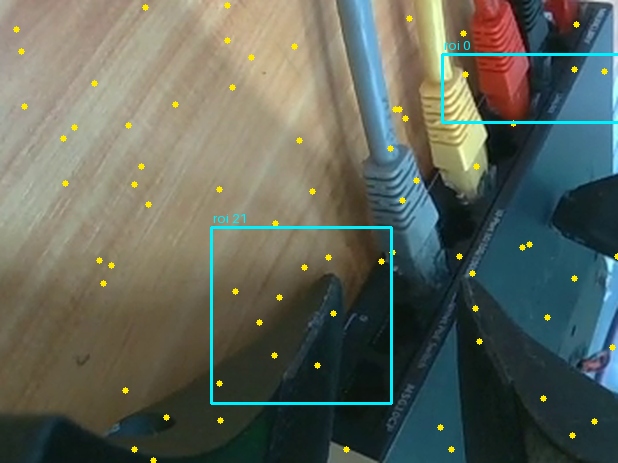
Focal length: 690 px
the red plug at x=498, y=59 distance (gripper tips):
6.4 cm
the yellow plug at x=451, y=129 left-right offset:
right: 1.2 cm
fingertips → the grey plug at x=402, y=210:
1.9 cm
